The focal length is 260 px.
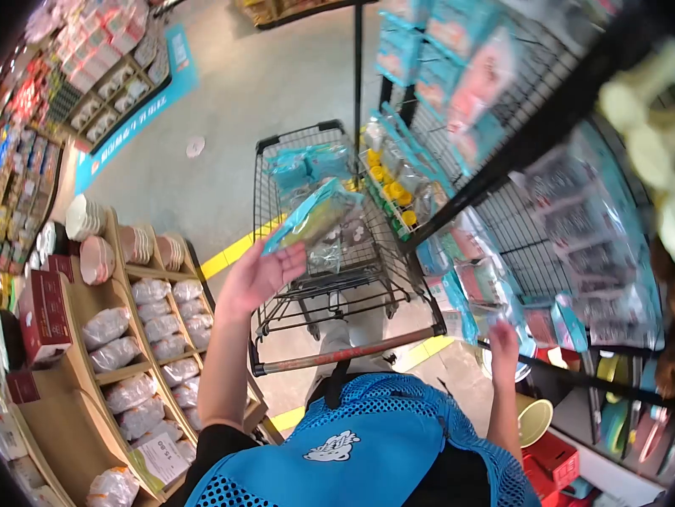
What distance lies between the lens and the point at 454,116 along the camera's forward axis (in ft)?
1.137

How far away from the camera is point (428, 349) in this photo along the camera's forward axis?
1.352 meters

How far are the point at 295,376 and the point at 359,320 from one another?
495 millimetres

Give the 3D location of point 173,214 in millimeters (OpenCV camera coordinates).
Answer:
(-1290, -313, 1725)

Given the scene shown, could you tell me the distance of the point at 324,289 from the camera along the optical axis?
786 mm

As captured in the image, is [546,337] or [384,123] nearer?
[546,337]

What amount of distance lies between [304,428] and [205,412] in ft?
0.520

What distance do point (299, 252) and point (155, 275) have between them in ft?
3.334

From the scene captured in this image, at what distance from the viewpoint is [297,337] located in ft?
4.633

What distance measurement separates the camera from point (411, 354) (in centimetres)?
132.3

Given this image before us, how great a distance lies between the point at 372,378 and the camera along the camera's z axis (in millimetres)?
413

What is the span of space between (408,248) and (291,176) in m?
0.719

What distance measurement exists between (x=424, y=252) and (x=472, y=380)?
94.6 centimetres

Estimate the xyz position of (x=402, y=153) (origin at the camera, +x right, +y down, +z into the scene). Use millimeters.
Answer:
(215, -337, 802)

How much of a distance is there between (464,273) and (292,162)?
0.739 meters

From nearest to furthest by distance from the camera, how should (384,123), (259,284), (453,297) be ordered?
(259,284) → (384,123) → (453,297)

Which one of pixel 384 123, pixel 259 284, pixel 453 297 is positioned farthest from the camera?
pixel 453 297

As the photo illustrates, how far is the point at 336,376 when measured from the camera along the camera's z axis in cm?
47.1

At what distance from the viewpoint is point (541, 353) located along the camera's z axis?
3.111 feet

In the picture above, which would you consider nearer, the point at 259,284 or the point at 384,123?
the point at 259,284

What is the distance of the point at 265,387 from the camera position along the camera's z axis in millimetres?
1342

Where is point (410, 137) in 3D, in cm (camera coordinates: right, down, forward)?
(24.5, -39.8, 79.6)
